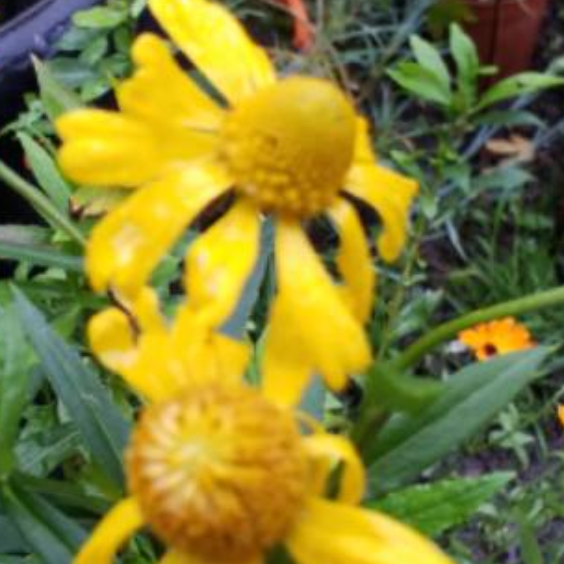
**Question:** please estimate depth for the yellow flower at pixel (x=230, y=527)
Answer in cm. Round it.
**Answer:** Approximately 35 centimetres

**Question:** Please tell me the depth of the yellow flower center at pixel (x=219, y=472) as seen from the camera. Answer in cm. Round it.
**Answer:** Approximately 35 centimetres

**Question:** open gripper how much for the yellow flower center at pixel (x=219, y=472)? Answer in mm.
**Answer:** Approximately 26 millimetres

